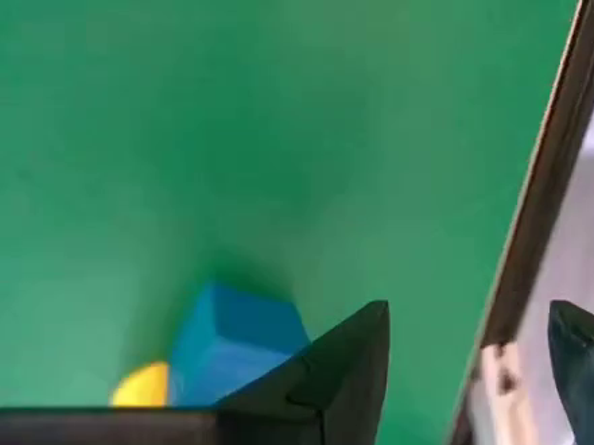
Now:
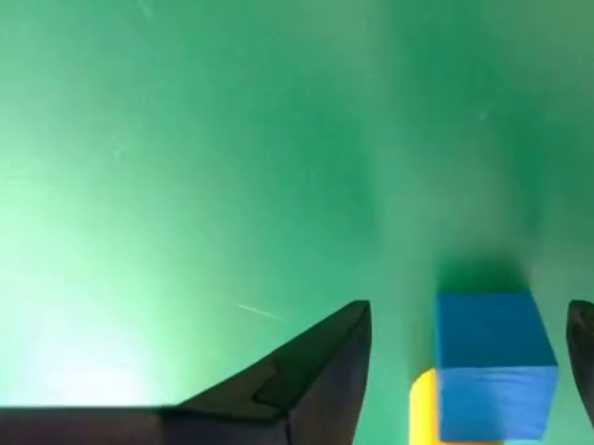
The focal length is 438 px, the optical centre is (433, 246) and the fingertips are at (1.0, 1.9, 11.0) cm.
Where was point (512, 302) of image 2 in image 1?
[275, 305]
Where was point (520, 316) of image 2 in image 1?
[283, 317]
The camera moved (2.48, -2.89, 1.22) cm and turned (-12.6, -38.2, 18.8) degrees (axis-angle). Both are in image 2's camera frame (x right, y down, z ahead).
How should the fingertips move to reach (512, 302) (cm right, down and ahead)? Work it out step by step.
Same point in image 1: (275, 305)
Lens distortion: small
With the camera's turn undone = (275, 305) rotated by (12.6, 38.2, -18.8) degrees = (585, 204)
Parallax in y = 204 - 302 = -98 px
Pixels from centre = 204 - 246 = -42 px
Depth = (focal length * move down - pixels from centre * move ahead) / parallax = (438 * (-2.89) - (-42) * 1.22) / (-98) = (-1265.82 - (-51.24)) / (-98) = -1214.58 / (-98) = 12.4 cm
Right of the camera = (x - centre x) * depth / focal length = (512 - 433) * 12.4 / 438 = 2.2 cm
Down from the camera = (y - centre y) * depth / focal length = (302 - 246) * 12.4 / 438 = 1.6 cm
Offset = (right, down, depth) - fingertips = (2.2, 1.6, 12.4) - (1.0, 1.9, 11.0) = (1.2, -0.3, 1.4) cm
Is that point where the fingertips would close? maybe
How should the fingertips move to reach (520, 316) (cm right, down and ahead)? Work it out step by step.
Same point in image 1: (283, 317)
Lens distortion: small
With the camera's turn undone = (283, 317) rotated by (12.6, 38.2, -18.8) degrees = (597, 213)
Parallax in y = 213 - 316 = -103 px
Pixels from centre = 213 - 246 = -33 px
Depth = (focal length * move down - pixels from centre * move ahead) / parallax = (438 * (-2.89) - (-33) * 1.22) / (-103) = (-1265.82 - (-40.26)) / (-103) = -1225.56 / (-103) = 11.9 cm
Right of the camera = (x - centre x) * depth / focal length = (520 - 433) * 11.9 / 438 = 2.4 cm
Down from the camera = (y - centre y) * depth / focal length = (316 - 246) * 11.9 / 438 = 1.9 cm
Offset = (right, down, depth) - fingertips = (2.4, 1.9, 11.9) - (1.0, 1.9, 11.0) = (1.4, 0.0, 0.9) cm
Is that point where the fingertips would close? maybe
